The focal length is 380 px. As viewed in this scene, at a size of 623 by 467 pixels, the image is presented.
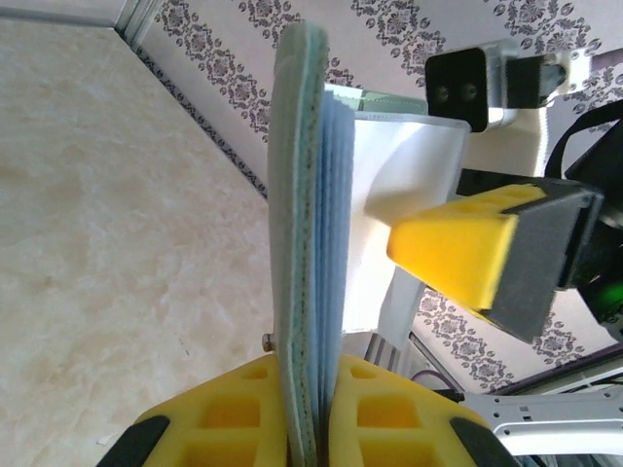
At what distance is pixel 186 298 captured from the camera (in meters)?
0.456

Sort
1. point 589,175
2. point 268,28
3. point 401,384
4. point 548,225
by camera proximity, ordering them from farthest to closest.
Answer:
point 268,28, point 589,175, point 548,225, point 401,384

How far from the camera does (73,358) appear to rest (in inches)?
13.29

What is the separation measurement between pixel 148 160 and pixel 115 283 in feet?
0.696

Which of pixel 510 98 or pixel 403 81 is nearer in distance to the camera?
pixel 510 98

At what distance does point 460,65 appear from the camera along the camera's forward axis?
0.606 feet

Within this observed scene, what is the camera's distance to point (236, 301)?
0.506 metres

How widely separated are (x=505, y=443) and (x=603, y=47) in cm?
51.3

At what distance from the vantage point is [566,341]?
0.672 meters

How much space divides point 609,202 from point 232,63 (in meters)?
0.644

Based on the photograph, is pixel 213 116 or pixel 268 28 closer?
pixel 268 28

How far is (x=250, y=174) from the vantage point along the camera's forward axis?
0.767 metres

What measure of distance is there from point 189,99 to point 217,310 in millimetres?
470

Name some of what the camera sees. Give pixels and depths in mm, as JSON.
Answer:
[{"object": "card holder", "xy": [304, 223], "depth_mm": 57}]

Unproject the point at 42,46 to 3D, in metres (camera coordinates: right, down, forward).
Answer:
(-0.366, -0.265, 0.527)

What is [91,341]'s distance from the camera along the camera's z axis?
356 millimetres

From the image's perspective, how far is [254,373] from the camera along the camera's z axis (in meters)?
0.081

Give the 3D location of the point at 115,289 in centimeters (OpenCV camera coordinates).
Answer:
(-19.9, 5.5, 40.1)
